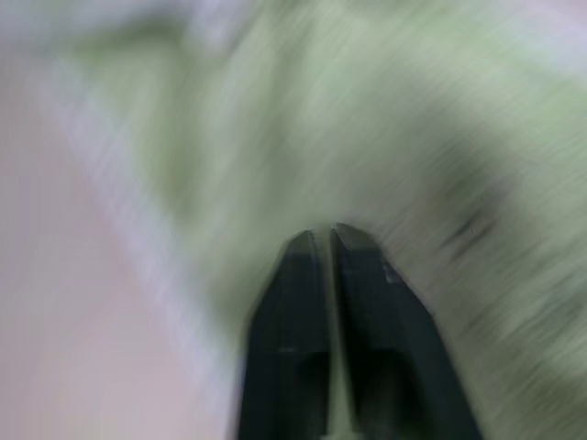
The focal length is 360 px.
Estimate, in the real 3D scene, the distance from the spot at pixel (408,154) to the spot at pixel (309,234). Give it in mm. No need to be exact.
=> 37mm
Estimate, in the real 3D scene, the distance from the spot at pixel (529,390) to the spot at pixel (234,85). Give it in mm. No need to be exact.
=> 115mm
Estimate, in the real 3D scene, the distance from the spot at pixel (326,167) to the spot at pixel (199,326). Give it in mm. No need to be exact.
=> 56mm
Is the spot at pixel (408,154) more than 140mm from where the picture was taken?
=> no
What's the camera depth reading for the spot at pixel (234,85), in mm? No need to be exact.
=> 119mm
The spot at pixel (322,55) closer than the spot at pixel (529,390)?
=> no
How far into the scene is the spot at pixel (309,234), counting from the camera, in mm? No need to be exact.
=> 88mm
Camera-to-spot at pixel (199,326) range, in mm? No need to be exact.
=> 96mm
